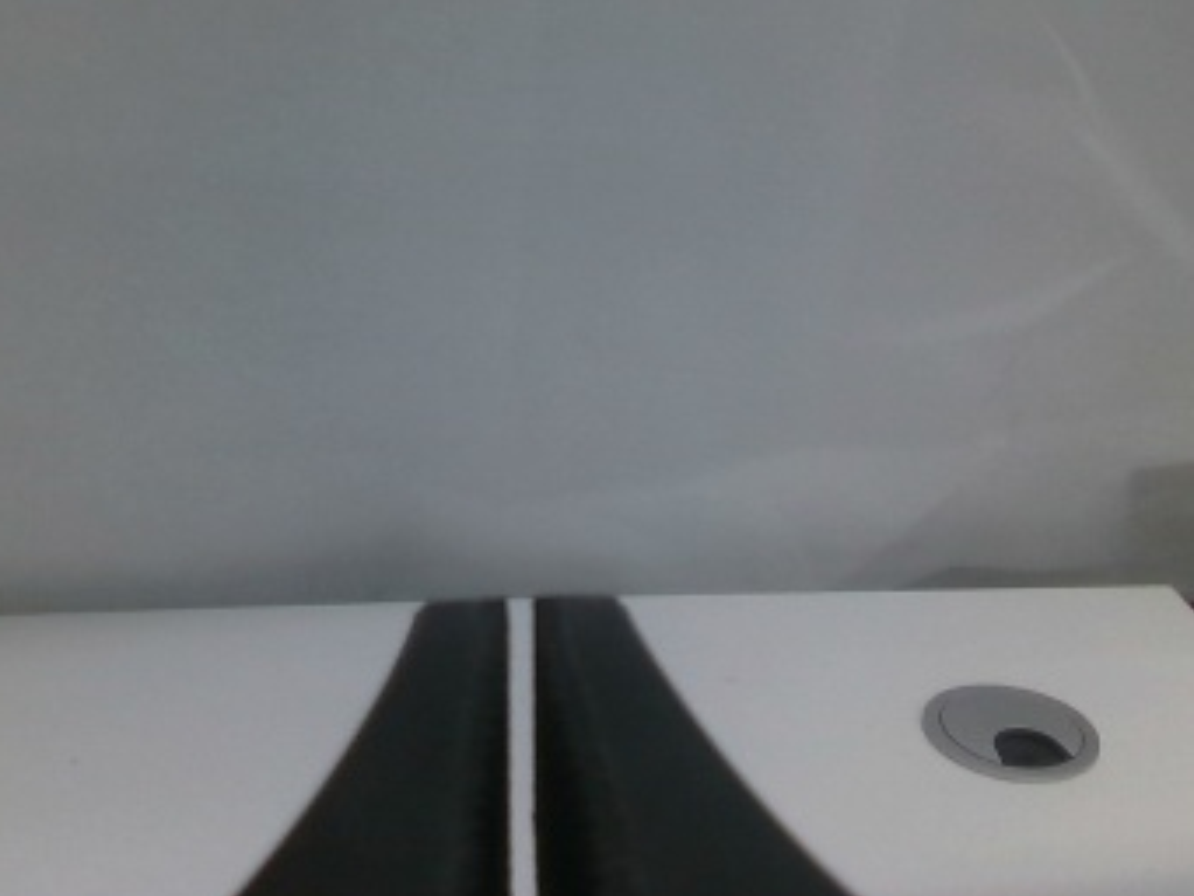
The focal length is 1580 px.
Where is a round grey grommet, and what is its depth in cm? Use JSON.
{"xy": [1006, 729], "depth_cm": 55.3}
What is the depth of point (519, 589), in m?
0.664
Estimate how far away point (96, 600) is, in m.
0.648
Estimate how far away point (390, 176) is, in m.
0.600
